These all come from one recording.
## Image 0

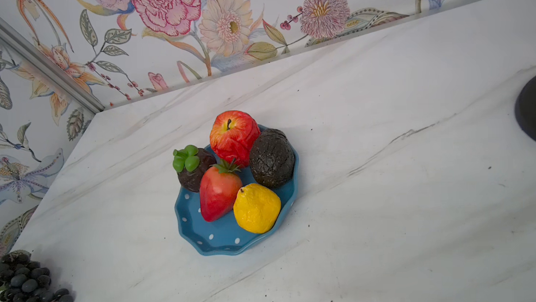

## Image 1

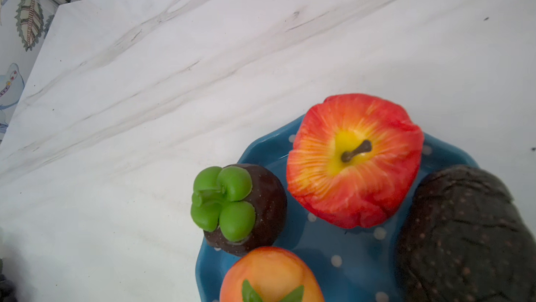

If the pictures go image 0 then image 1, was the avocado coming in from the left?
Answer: Yes.
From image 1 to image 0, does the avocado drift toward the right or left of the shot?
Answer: Left.
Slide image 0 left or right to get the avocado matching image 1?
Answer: Right.
